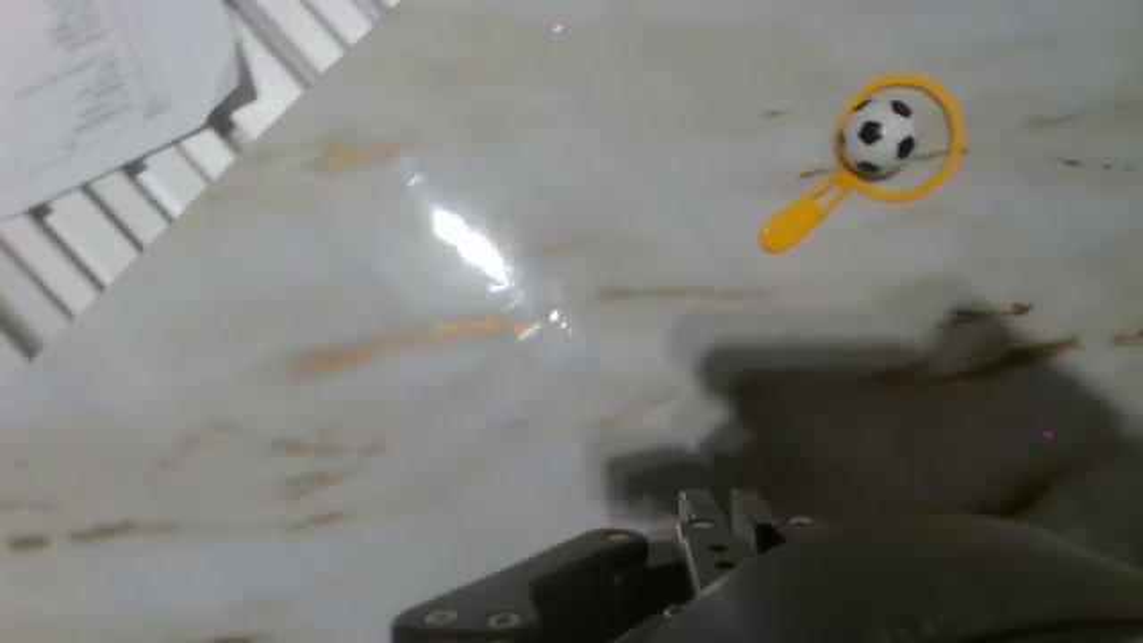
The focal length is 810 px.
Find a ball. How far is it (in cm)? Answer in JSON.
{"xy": [879, 131], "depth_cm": 36.3}
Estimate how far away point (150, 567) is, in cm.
38.9
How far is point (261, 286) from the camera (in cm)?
39.0
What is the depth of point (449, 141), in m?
0.390
